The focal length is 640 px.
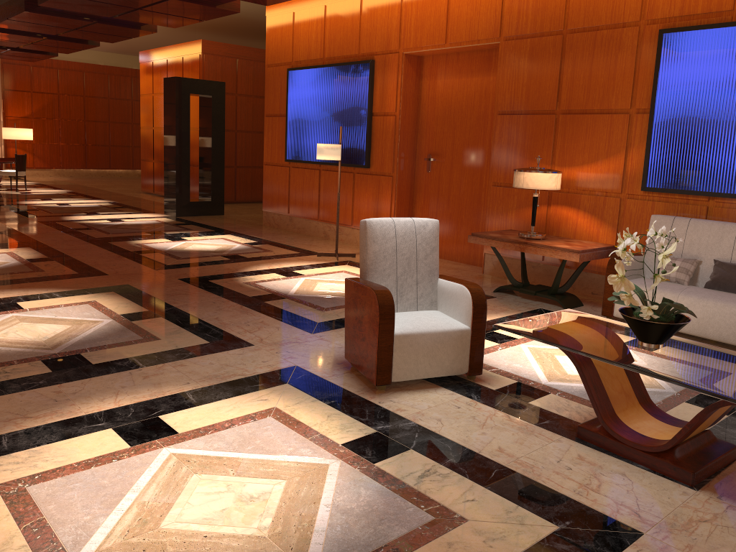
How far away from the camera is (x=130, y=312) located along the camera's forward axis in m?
5.19

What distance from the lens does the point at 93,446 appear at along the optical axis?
293cm

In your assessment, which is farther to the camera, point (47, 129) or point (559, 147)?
point (47, 129)

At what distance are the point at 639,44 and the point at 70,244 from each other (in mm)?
7023

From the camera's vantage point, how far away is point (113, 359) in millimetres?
4085

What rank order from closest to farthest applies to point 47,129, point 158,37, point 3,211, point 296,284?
1. point 296,284
2. point 3,211
3. point 158,37
4. point 47,129

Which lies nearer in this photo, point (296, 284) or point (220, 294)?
point (220, 294)

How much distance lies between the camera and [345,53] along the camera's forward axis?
905 cm

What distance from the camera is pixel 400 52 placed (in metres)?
8.26

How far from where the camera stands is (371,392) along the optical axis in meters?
3.73

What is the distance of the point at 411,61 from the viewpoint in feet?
27.4

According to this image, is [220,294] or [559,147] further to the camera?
[559,147]

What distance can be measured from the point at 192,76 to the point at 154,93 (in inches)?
82.4

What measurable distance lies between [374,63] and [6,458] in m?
6.96

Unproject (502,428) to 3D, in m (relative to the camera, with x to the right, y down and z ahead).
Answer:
(0.70, 0.93, 3.32)

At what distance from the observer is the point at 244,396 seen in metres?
3.58

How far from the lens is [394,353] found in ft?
12.2

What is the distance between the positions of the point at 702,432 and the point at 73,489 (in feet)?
9.40

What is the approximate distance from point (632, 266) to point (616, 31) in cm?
228

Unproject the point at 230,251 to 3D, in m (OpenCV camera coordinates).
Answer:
(-1.79, 0.01, 8.29)

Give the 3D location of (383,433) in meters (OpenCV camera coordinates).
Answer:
(0.08, 0.92, 3.20)

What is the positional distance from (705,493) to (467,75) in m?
6.09

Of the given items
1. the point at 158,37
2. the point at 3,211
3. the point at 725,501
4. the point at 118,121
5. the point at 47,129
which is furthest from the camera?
the point at 118,121
